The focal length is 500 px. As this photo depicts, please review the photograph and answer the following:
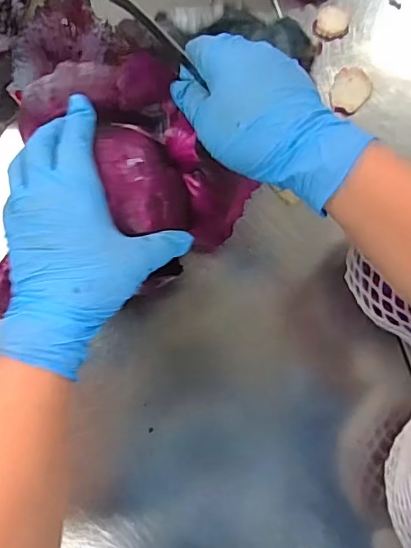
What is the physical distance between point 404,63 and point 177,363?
1.537 ft

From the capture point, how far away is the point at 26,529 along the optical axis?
0.273 meters

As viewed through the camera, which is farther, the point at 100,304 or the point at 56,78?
the point at 56,78

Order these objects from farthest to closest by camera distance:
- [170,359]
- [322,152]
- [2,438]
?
[170,359] > [322,152] > [2,438]

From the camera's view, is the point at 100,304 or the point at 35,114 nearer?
the point at 100,304

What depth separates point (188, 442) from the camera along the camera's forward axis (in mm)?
747

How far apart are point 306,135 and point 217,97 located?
64mm

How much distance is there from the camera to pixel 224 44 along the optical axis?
34.4cm

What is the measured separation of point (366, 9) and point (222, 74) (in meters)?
0.276

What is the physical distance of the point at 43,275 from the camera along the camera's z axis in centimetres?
30.6

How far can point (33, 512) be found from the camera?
10.99 inches

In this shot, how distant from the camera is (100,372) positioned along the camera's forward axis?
1.477 ft

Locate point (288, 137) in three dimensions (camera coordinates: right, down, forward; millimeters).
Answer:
(49, -83, 317)

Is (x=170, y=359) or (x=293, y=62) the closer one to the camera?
(x=293, y=62)

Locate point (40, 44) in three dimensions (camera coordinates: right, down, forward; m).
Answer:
(-0.164, -0.227, 0.487)

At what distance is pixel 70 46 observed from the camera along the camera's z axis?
492 millimetres

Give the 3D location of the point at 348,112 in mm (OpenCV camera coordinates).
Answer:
(132, -153, 502)

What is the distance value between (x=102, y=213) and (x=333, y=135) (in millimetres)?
150

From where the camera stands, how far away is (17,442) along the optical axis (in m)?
0.272

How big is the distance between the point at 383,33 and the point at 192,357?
458 mm

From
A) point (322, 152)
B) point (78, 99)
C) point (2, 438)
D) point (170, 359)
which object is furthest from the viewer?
point (170, 359)

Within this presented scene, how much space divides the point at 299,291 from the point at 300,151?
249 millimetres

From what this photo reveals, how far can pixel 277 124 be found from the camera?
0.318 metres
